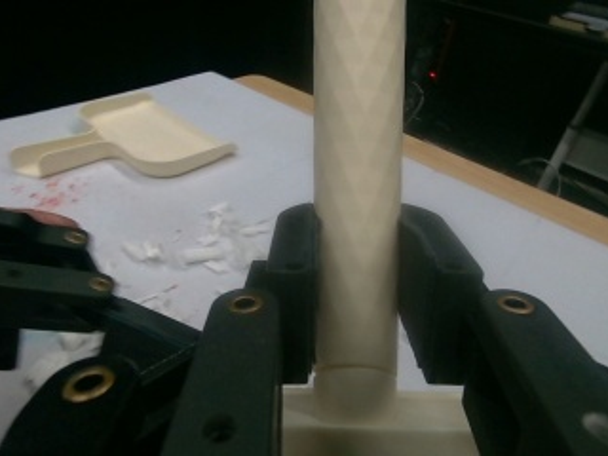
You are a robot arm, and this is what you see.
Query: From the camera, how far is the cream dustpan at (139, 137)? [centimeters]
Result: 46.3 cm.
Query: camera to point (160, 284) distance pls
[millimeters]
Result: 299 mm.
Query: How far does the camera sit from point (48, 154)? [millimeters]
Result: 383 mm.
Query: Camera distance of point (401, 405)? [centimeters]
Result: 9.2 cm.
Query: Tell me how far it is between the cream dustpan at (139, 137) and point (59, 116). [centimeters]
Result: 10.6 cm.
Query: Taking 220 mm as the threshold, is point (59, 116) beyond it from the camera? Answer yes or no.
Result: Yes.
